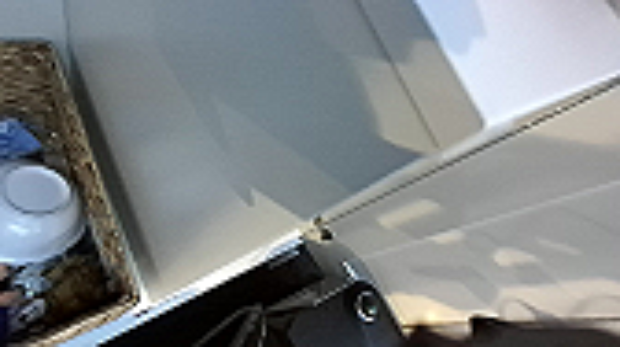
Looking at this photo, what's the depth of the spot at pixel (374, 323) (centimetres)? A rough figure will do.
Maybe 67 centimetres.
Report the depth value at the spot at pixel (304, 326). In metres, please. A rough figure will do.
Roughly 0.61 metres from the viewpoint.
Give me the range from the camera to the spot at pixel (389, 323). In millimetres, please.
The spot at pixel (389, 323) sits about 684 millimetres away.
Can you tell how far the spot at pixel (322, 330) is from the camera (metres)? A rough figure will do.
The spot at pixel (322, 330) sits about 0.62 metres away.
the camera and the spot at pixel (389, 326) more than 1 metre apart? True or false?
false
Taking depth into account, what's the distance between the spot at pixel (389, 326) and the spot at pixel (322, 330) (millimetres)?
They're about 155 millimetres apart.
